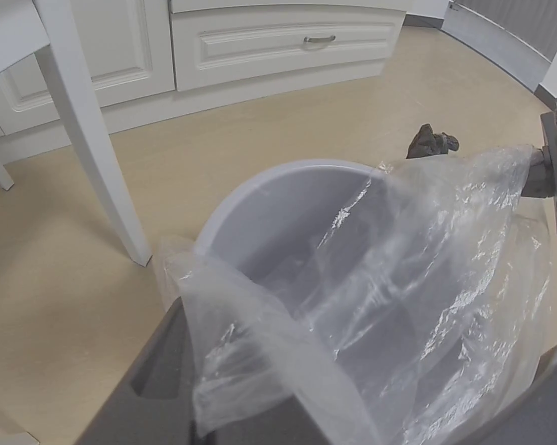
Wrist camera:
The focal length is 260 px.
Let me check the distance from the surface at (26,280) to the surface at (424,104).
=> ~119.5 cm
If you measured from the camera, would the surface at (26,280) or the surface at (424,104) be closer?
=> The surface at (26,280)
How far away from the viewer does the surface at (367,4) sit?
=> ~56.3 cm
What's the difference between how far the surface at (86,240) is and how far the surface at (93,141) is from the camera?
=> ~20.2 cm
distance the surface at (86,240) and the surface at (367,4)
=> ~87.7 cm
Compute the depth of the surface at (17,276) in camera coordinates.
=> ~29.6 cm
depth from camera for the surface at (45,201)
=> ~37.1 cm
How far do you reckon the surface at (93,141) is from the surface at (45,201)?
=> ~36.4 cm
